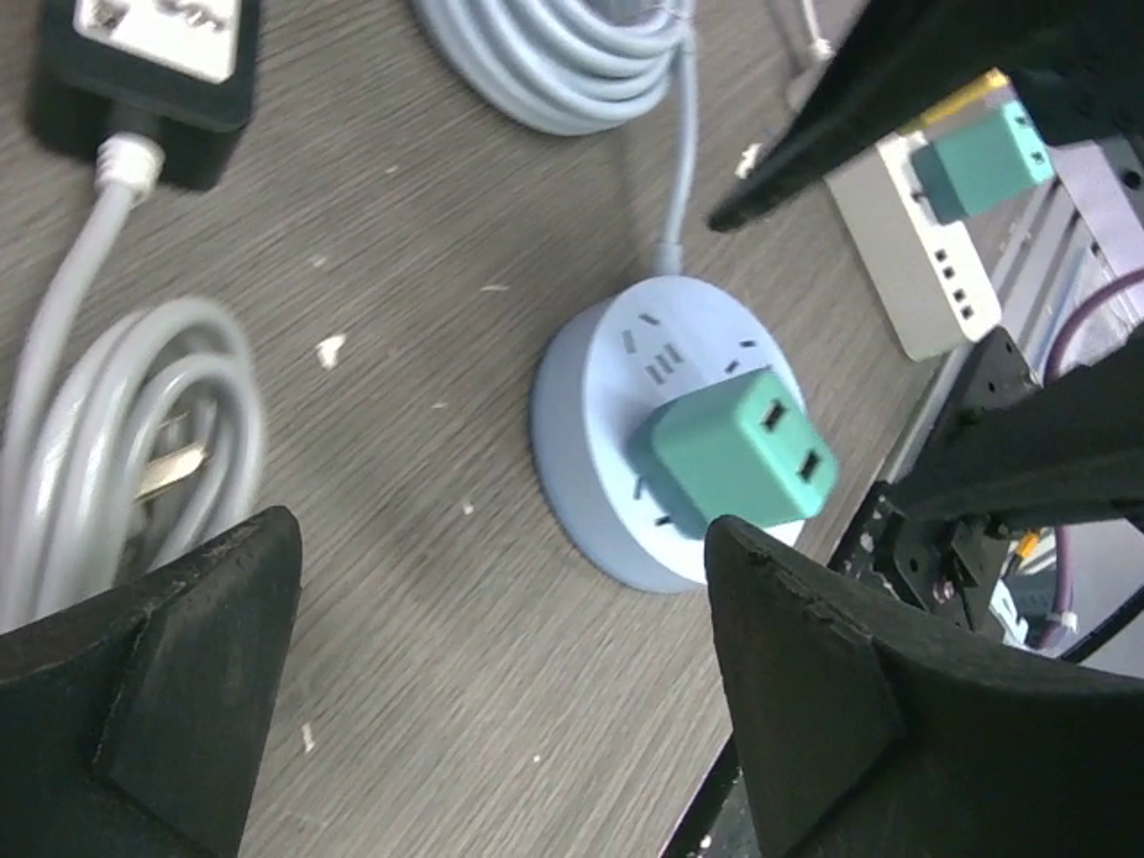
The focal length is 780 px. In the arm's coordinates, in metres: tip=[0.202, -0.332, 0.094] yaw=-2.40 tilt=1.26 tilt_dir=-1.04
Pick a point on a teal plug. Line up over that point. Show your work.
Teal plug: at (731, 456)
Where the gripper would land: (348, 575)
Offset right in the picture ≈ 0.081 m
Offset up in the picture ≈ 0.030 m
Picture right, in the arm's axes = (cos(yaw), sin(yaw)) = (cos(-2.40), sin(-2.40)) = (-0.737, -0.675)
Picture up, in the arm's axes = (-sin(yaw), cos(yaw)) = (0.675, -0.737)
Move = offset right × picture right + offset up × picture up = 0.081 × (-0.737, -0.675) + 0.030 × (0.675, -0.737) = (-0.039, -0.077) m
Goal = tip + move = (0.202, -0.332) + (-0.039, -0.077) = (0.163, -0.409) m
Distance to move = √((-0.039)² + (-0.077)²) = 0.086 m
Already lined up (within 0.02 m)? 0.086 ≥ 0.02, so no
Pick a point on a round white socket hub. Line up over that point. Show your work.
Round white socket hub: at (667, 338)
Where the gripper would land: (348, 575)
Offset right in the picture ≈ 0.093 m
Offset up in the picture ≈ 0.083 m
Picture right, in the arm's axes = (cos(yaw), sin(yaw)) = (cos(-2.40), sin(-2.40)) = (-0.737, -0.675)
Picture up, in the arm's axes = (-sin(yaw), cos(yaw)) = (0.675, -0.737)
Move = offset right × picture right + offset up × picture up = 0.093 × (-0.737, -0.675) + 0.083 × (0.675, -0.737) = (-0.013, -0.124) m
Goal = tip + move = (0.202, -0.332) + (-0.013, -0.124) = (0.189, -0.456) m
Distance to move = √((-0.013)² + (-0.124)²) = 0.125 m
Already lined up (within 0.02 m)? 0.125 ≥ 0.02, so no
